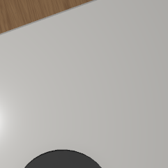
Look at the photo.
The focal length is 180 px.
From the camera, how far is the point at (5, 70)? Roughly is fine. Tell me briefly.
Answer:
17 cm, roughly.
From the point at (58, 126), how far is the point at (14, 86)? Roughly is fine. Tell me briefly.
Answer:
I get 6 cm.
What's the distance to the point at (14, 86) from the camera position? Roughly is fine. Tell me briefly.
Answer:
Depth: 17 cm.
How far from the camera would you say the point at (58, 126) is? Roughly is fine. Tell me briefly.
Answer:
It's roughly 18 cm from the lens.
Guess how far the point at (38, 118) is from the lens. Roughly is fine. Tell me briefly.
Answer:
Around 18 cm.
